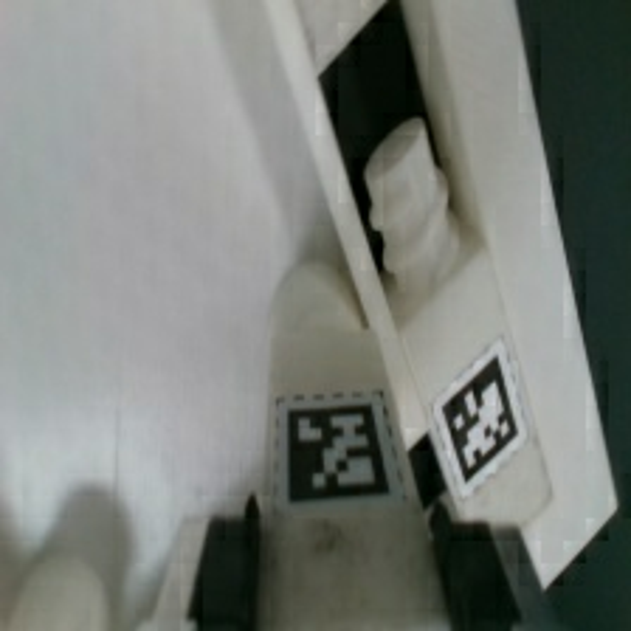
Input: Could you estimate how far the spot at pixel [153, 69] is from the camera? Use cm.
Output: 13.5 centimeters
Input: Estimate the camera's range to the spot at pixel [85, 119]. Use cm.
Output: 13.6 centimeters
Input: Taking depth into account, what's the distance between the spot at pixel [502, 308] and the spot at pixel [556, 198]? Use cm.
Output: 4.6 centimeters
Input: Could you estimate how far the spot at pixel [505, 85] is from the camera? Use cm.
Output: 12.1 centimeters
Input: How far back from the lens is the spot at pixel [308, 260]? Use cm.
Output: 15.3 centimeters
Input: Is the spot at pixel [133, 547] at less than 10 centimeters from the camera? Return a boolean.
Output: false
